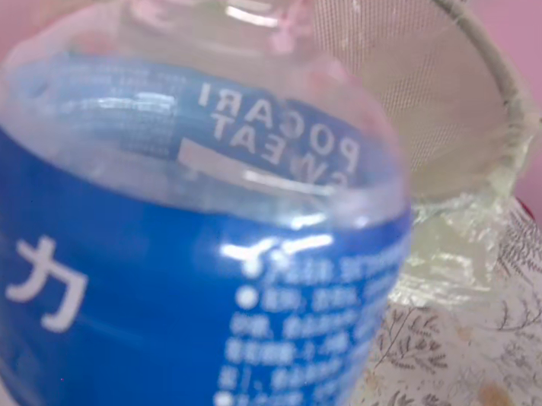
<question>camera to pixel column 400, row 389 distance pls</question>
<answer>547 mm.</answer>
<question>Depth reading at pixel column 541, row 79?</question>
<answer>822 mm.</answer>
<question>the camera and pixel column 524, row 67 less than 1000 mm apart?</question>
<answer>Yes.</answer>
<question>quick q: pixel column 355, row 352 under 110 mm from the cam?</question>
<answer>Yes.</answer>
